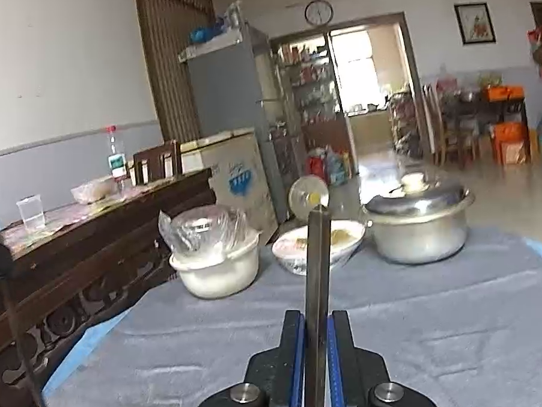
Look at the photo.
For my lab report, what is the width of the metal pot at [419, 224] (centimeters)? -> It's about 19.0 centimeters across.
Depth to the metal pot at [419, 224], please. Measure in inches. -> It's about 23.6 inches away.
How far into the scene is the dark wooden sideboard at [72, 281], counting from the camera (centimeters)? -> The dark wooden sideboard at [72, 281] sits about 58.0 centimeters away.
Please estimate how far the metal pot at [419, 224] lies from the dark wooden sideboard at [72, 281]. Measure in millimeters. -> Just about 635 millimeters.
